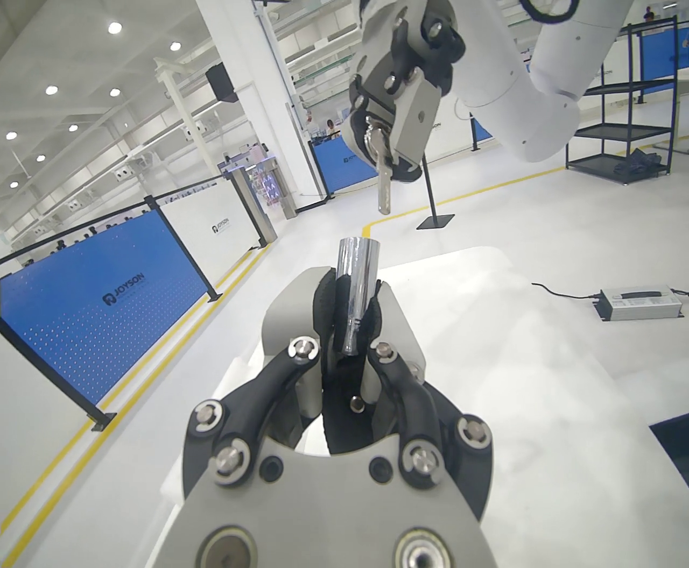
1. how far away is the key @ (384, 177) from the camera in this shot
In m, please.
The depth is 0.149 metres.
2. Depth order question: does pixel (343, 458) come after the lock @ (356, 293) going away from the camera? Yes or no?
No.
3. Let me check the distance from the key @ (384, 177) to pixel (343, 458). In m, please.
Close to 0.140 metres.
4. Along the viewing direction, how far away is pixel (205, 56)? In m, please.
That's 4.692 metres.
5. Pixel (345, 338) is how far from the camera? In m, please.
Depth: 0.106 metres.
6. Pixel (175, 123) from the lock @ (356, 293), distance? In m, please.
About 6.826 metres apart.
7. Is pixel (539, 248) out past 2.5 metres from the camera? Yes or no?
No.
